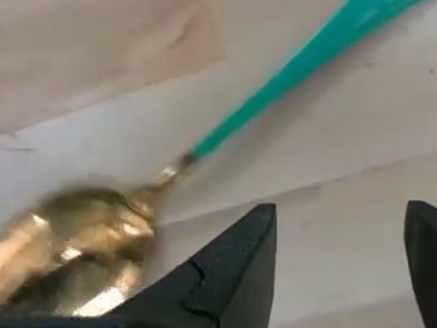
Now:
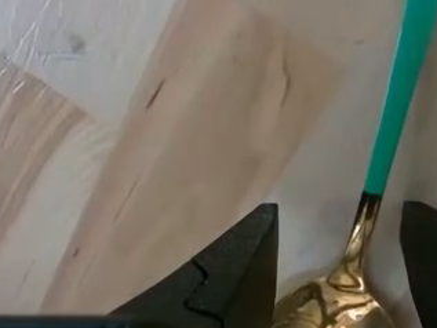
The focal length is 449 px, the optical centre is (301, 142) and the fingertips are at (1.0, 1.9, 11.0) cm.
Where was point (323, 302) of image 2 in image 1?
[111, 207]
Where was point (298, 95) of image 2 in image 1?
[182, 50]
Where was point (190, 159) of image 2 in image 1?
[65, 31]
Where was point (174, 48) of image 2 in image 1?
out of view
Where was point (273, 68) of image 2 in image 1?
[178, 19]
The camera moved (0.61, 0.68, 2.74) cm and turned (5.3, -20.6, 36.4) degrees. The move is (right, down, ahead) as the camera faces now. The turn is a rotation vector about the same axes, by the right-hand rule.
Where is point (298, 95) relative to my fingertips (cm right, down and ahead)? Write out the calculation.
In image 1: (182, 50)
Lens distortion: small
With the camera's turn undone = (182, 50) rotated by (-5.3, 20.6, -36.4) degrees = (319, 129)
Parallax in y = 129 - 95 = 34 px
Pixels from centre = 129 - 142 = -13 px
Depth = (focal length · move down - pixels from centre · move ahead) / parallax = (449 · 0.68 - (-13) · 2.74) / 34 = (305.32 - (-35.62)) / 34 = 340.94 / 34 = 10.0 cm
Right of the camera = (x - centre x) · depth / focal length = (298 - 301) · 10.0 / 449 = -0.1 cm
Down from the camera = (y - centre y) · depth / focal length = (95 - 142) · 10.0 / 449 = -1.0 cm
From the fingertips = (right, down, depth) - fingertips = (-0.1, -1.0, 10.0) - (1.0, 1.9, 11.0) = (-1.1, -2.9, -1.0) cm
Is that point where the fingertips would close? no
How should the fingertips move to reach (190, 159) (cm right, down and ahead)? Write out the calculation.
In image 1: (65, 31)
Lens distortion: small
With the camera's turn undone = (65, 31) rotated by (-5.3, 20.6, -36.4) degrees = (232, 177)
Parallax in x = 232 - 190 = 42 px
Pixels from centre = 232 - 301 = -69 px
Depth = (focal length · move right - pixels from centre · move ahead) / parallax = (449 · 0.61 - (-69) · 2.74) / 42 = (273.89 - (-189.06)) / 42 = 462.95 / 42 = 11.0 cm
Right of the camera = (x - centre x) · depth / focal length = (190 - 301) · 11.0 / 449 = -2.7 cm
Down from the camera = (y - centre y) · depth / focal length = (159 - 142) · 11.0 / 449 = 0.4 cm
From the fingertips = (right, down, depth) - fingertips = (-2.7, 0.4, 11.0) - (1.0, 1.9, 11.0) = (-3.7, -1.5, 0.0) cm
Is that point where the fingertips would close? maybe
